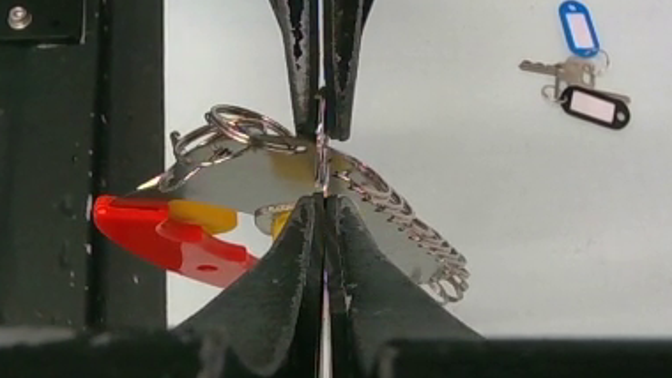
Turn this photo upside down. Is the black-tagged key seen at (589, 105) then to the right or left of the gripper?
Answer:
left
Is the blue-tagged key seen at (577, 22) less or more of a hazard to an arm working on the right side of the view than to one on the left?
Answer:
more
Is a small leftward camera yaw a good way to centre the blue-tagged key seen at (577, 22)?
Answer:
no
